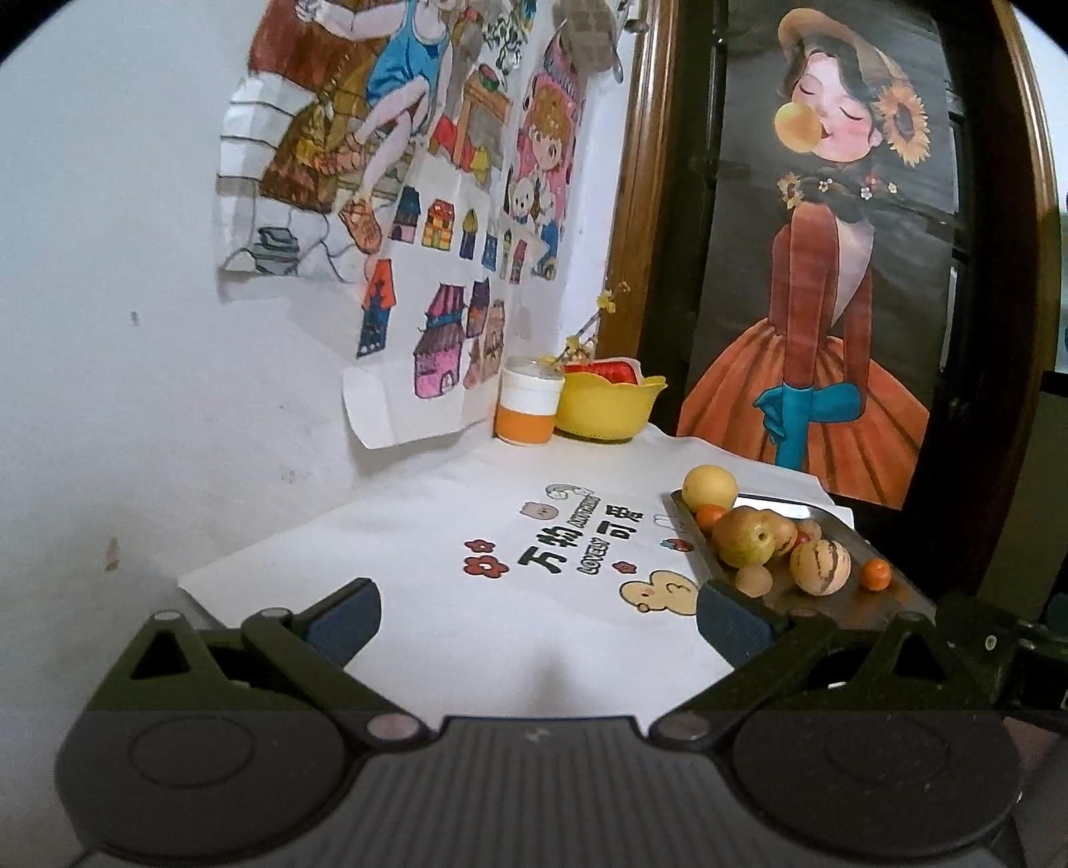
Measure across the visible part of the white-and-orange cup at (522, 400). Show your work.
True span ≈ 8.0 cm
Opposite edges: (498, 395), (557, 409)
Span in the image = √((557 − 498)² + (409 − 395)²) = 61 px
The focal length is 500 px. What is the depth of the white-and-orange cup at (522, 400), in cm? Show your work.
Depth = focal length × true span ÷ span in the image = 500 × 8.0 ÷ 61 = 65.6 cm
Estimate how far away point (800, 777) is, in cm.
4.4
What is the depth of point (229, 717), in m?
0.053
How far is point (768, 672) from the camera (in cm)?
7.2
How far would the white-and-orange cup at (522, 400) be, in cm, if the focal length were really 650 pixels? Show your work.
Depth = focal length × true span ÷ span in the image = 650 × 8.0 ÷ 61 = 85.2 cm
